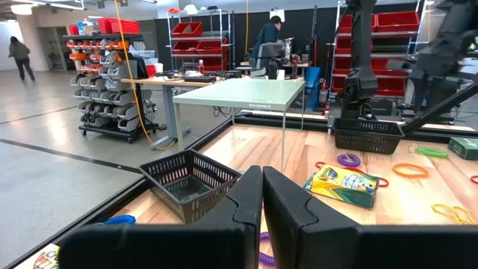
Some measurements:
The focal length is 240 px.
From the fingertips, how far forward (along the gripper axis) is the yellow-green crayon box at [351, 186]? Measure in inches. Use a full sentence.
Depth-wise, along the approach, the yellow-green crayon box lies in front of the fingers by 10.0 inches.
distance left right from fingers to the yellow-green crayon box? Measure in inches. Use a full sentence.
In the left-right direction, the yellow-green crayon box is displaced from the claw by 6.8 inches to the right.
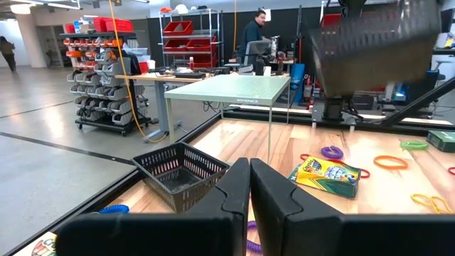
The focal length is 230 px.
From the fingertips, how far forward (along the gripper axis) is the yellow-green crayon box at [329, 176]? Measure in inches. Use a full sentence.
Depth-wise, along the approach, the yellow-green crayon box lies in front of the fingers by 10.1 inches.
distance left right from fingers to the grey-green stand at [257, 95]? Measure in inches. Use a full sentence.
In the left-right direction, the grey-green stand at [257, 95] is displaced from the claw by 1.6 inches to the right.
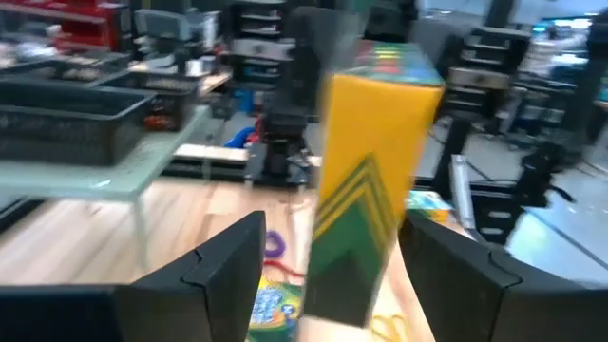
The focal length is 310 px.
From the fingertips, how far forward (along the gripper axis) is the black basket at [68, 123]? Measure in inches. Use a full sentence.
Depth-wise, along the approach, the black basket at [68, 123] lies in front of the fingers by 6.3 inches.
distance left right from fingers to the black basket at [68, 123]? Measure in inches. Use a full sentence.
In the left-right direction, the black basket at [68, 123] is displaced from the claw by 8.4 inches to the left.
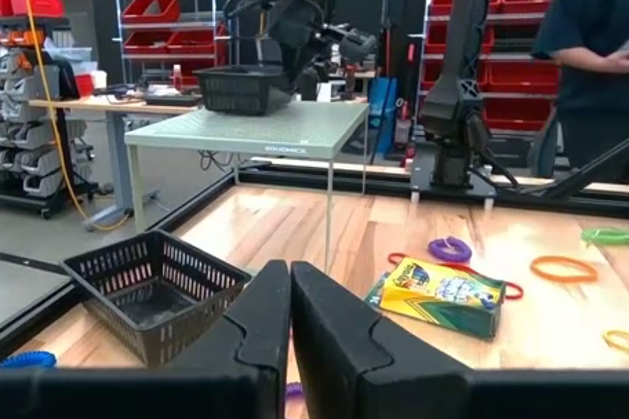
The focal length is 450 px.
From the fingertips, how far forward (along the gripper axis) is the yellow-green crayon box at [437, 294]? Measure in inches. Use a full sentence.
Depth-wise, along the approach, the yellow-green crayon box lies in front of the fingers by 10.3 inches.
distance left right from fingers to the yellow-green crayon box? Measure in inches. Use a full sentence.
In the left-right direction, the yellow-green crayon box is displaced from the claw by 6.4 inches to the right.
